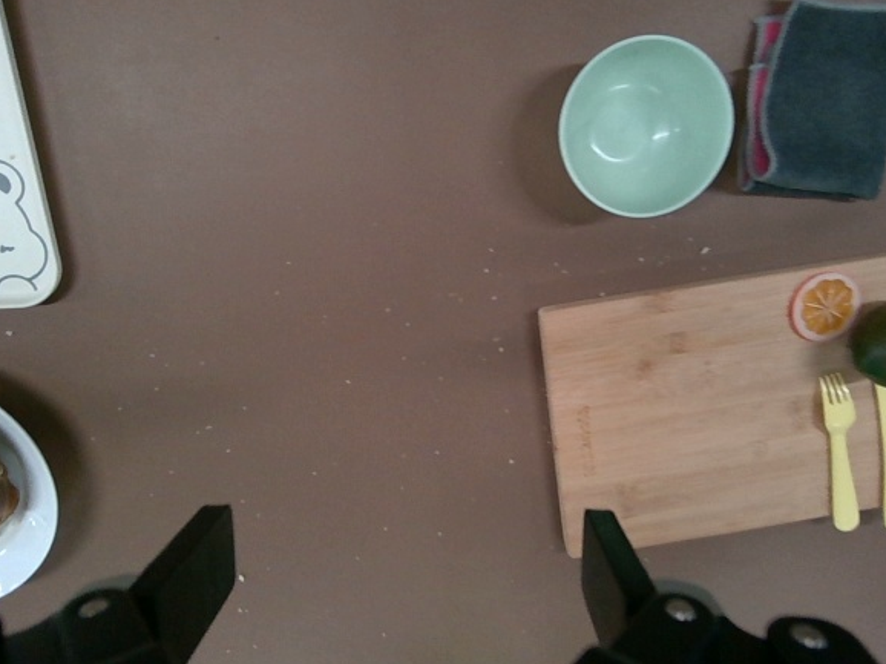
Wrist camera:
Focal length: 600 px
Q: Measure the gap from the fingertips to the wooden cutting board at x=685, y=401. In centimetres, please. Round it.
A: 40
